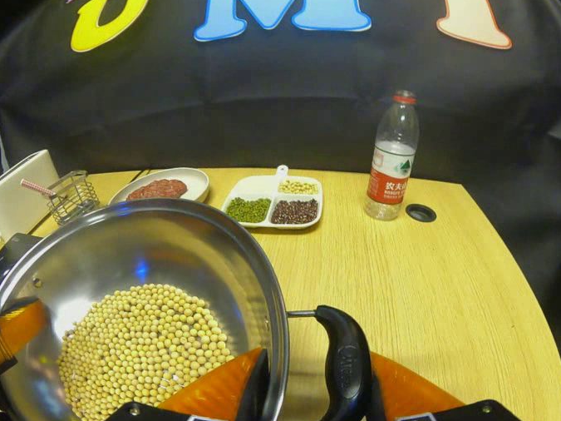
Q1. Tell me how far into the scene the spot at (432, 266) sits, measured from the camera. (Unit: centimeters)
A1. The spot at (432, 266) sits about 30.2 centimeters away.

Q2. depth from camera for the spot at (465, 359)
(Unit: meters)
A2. I'd estimate 0.181 meters.

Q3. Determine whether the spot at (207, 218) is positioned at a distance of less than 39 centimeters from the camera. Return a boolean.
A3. True

